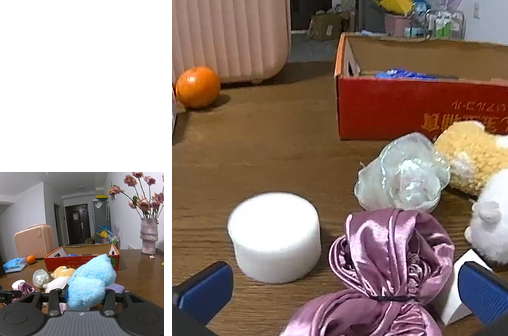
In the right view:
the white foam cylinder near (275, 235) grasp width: 0.056 m
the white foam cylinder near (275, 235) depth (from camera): 0.213 m
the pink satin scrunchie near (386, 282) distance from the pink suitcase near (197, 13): 0.468 m
